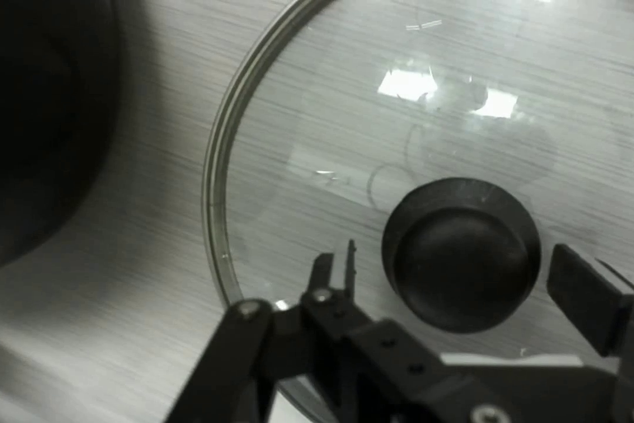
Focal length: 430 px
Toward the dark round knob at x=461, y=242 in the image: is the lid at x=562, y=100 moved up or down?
down
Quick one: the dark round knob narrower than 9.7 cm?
Yes
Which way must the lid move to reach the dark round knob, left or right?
left
